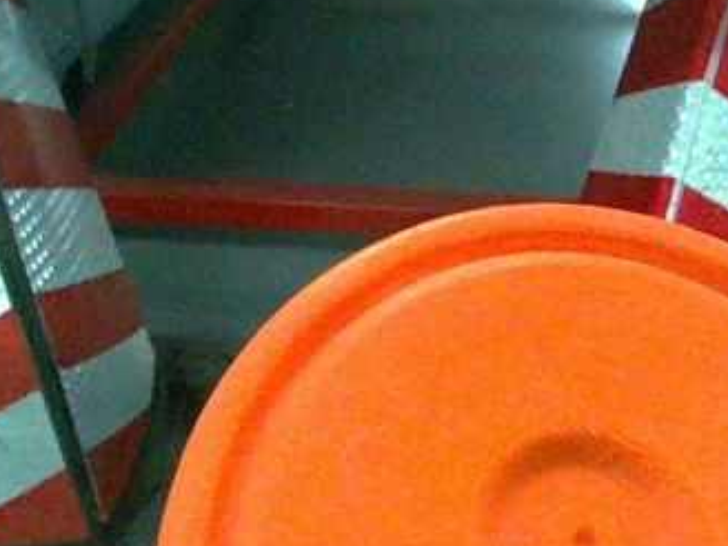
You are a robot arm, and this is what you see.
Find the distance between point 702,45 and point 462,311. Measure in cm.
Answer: 50.6 centimeters
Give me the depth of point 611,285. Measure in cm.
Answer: 6.6 centimeters
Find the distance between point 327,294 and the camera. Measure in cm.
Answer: 6.7 centimeters
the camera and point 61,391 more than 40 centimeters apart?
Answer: Yep
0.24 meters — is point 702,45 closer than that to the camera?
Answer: Nope
